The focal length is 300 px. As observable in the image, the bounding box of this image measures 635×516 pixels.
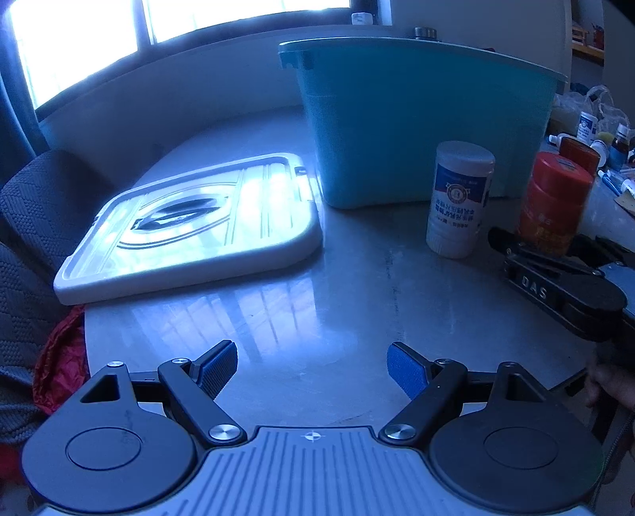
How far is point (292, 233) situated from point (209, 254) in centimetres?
7.3

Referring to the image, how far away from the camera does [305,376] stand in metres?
0.174

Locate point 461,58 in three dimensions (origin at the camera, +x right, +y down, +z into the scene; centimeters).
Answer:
(12.4, -18.1, 17.7)

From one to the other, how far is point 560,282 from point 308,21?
94.6 centimetres

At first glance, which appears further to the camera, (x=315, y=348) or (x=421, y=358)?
(x=315, y=348)

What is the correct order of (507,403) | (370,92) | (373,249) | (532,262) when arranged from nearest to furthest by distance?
(507,403), (532,262), (370,92), (373,249)

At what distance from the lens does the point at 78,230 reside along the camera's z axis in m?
0.596

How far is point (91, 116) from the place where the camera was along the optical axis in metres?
0.605

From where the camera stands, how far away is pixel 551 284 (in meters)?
0.154

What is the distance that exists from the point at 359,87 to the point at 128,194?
364 millimetres

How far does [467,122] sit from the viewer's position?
0.228 metres

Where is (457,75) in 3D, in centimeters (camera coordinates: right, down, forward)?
(12.4, -17.2, 19.0)

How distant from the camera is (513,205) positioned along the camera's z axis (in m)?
0.289

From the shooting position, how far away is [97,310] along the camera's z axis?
229 mm

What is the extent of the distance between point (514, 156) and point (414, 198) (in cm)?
13.5

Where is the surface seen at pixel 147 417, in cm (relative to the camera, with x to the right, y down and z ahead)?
(-4.2, 3.6, 6.0)

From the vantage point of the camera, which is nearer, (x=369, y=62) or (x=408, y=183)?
(x=369, y=62)

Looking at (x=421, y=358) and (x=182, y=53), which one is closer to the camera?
(x=421, y=358)

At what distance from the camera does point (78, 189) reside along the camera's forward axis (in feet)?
2.066

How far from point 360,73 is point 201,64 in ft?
2.190

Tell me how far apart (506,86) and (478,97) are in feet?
0.119

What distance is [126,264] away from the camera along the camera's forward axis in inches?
10.03

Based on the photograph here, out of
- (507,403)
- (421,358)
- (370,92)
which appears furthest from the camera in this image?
(370,92)
